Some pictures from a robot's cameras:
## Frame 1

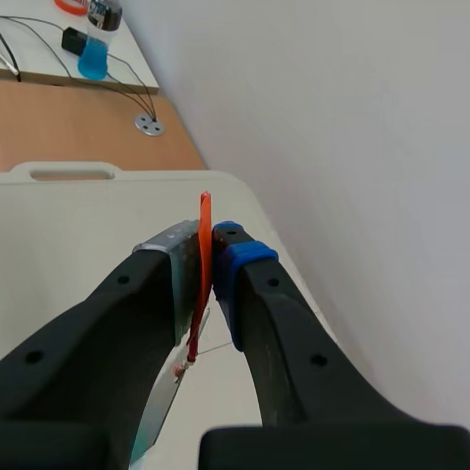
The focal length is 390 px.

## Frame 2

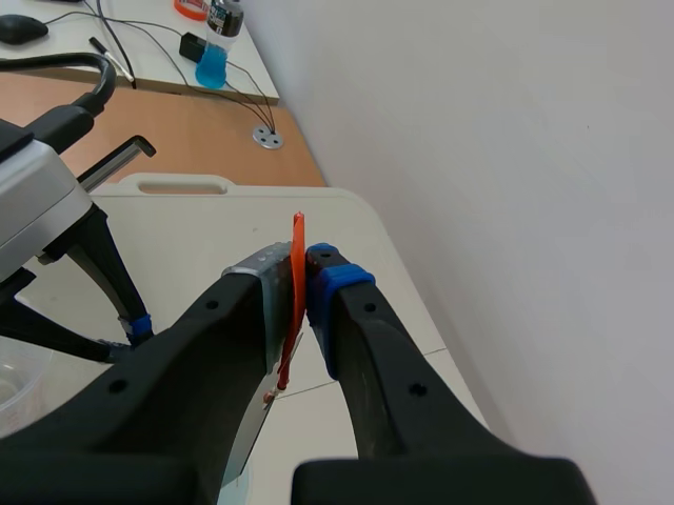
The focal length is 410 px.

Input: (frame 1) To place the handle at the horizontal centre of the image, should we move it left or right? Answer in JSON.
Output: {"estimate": "right"}
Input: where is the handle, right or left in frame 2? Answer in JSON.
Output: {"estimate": "left"}
